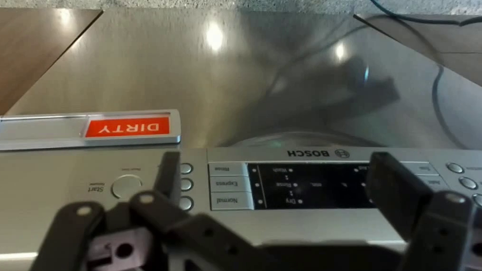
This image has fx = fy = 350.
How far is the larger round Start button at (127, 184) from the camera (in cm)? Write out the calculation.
True size ≈ 2.2 cm
Opposite edges: (113, 195), (139, 177)
Size in the image = √((139 - 113)² + (195 - 177)²) = 32 px
Depth = focal length × true size / size in the image = 350 × 2.2 / 32 = 24.1 cm
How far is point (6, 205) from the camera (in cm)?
24.1
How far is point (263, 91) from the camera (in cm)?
43.5
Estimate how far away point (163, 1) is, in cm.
91.7
